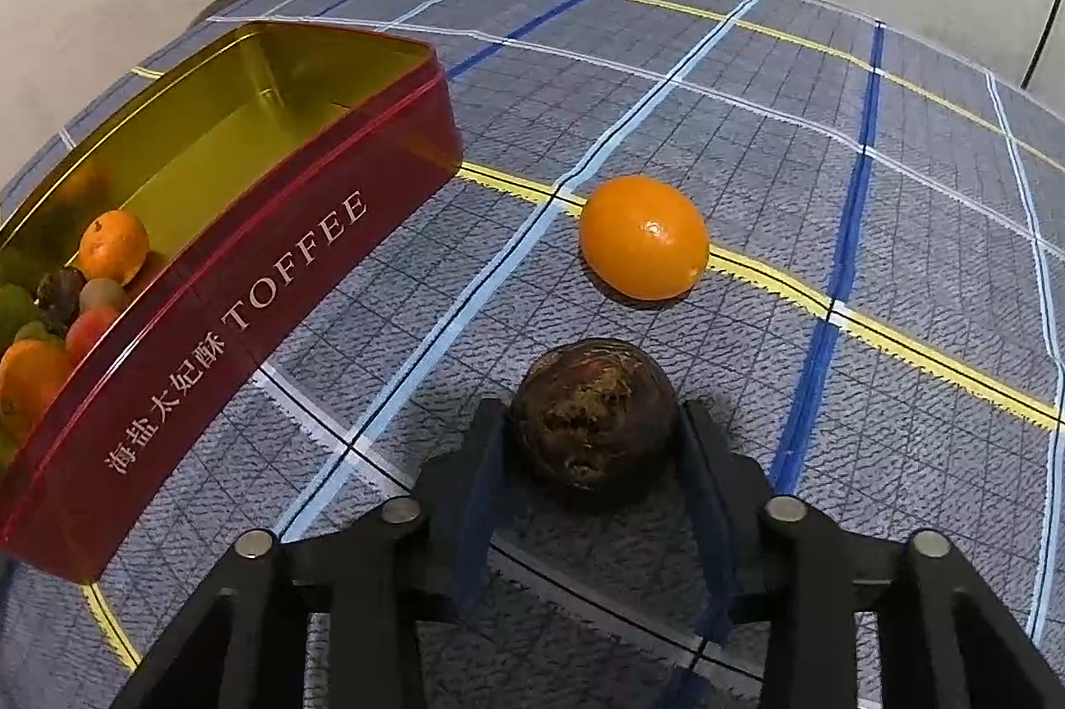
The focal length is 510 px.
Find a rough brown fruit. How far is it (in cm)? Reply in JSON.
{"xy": [594, 425], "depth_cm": 10.2}
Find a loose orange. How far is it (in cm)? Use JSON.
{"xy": [644, 236], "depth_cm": 13.3}
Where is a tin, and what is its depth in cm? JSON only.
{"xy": [265, 302], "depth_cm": 13.0}
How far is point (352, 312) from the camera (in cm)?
15.0
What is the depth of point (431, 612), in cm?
6.4
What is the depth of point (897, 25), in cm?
56.3
